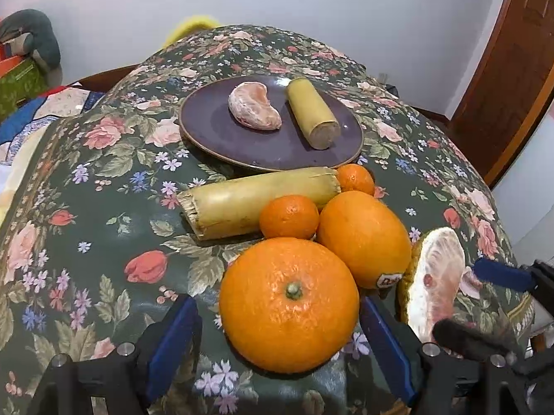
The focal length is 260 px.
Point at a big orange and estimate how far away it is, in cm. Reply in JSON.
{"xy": [289, 303], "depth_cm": 9.7}
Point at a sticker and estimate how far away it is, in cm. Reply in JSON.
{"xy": [388, 280], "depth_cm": 12.9}
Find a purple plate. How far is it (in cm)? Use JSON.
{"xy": [237, 137], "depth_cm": 23.0}
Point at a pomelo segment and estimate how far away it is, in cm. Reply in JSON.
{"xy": [254, 106], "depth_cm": 23.4}
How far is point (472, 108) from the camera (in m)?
1.487
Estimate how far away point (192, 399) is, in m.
0.101
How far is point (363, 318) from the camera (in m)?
0.107
